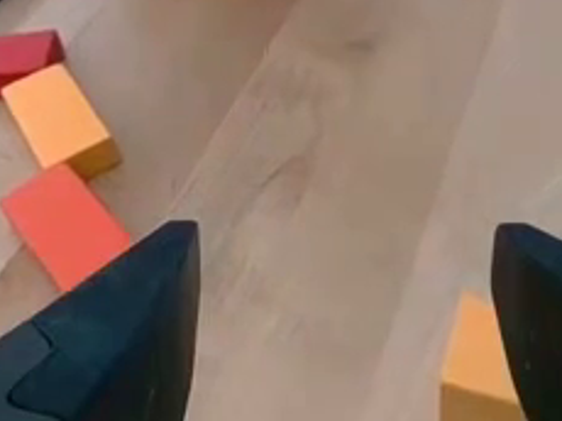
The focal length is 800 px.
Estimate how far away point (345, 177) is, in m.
0.30
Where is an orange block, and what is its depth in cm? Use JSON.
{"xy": [57, 121], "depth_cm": 32.1}
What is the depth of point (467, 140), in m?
0.30
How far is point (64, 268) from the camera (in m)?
0.27
